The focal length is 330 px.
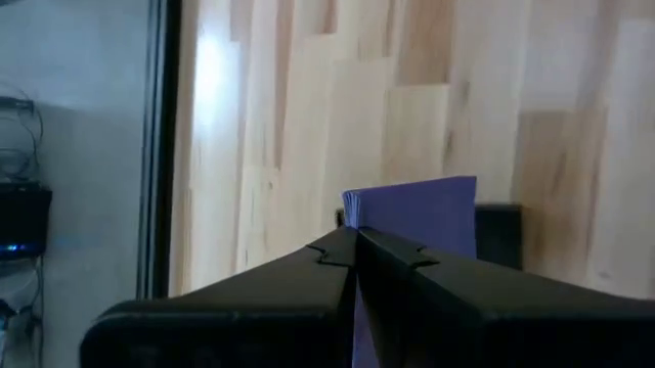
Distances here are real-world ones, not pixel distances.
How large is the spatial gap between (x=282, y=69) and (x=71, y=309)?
9.161ft

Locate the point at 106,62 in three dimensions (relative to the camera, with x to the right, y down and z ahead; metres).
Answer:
(-1.350, -0.753, 1.989)

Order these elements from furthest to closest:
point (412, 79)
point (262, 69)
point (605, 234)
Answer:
point (262, 69), point (412, 79), point (605, 234)

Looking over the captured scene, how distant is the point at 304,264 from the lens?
0.068m

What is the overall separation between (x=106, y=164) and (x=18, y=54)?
1.459m

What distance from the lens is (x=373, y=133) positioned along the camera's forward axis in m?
0.257

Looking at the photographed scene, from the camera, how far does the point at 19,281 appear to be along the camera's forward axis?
240.9 centimetres

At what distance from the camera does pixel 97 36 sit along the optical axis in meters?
2.033

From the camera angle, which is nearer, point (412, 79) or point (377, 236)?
point (377, 236)

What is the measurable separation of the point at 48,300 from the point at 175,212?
2.901 metres

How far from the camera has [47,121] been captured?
235.8 cm

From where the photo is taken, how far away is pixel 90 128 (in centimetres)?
209.2

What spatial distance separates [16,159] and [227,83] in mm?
3078

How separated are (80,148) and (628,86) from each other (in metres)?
2.686

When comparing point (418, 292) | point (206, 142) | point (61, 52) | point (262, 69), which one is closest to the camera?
point (418, 292)

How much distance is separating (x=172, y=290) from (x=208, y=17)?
0.297 m

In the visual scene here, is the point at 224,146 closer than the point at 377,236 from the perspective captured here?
No

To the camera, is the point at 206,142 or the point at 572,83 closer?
the point at 572,83

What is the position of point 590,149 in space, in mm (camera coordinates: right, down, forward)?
(154, -22, 193)

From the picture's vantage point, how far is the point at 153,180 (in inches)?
14.48

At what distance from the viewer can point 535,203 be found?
0.207m

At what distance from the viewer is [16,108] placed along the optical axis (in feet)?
8.317

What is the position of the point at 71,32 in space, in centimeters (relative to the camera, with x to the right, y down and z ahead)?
(-171.7, -102.9, 217.9)
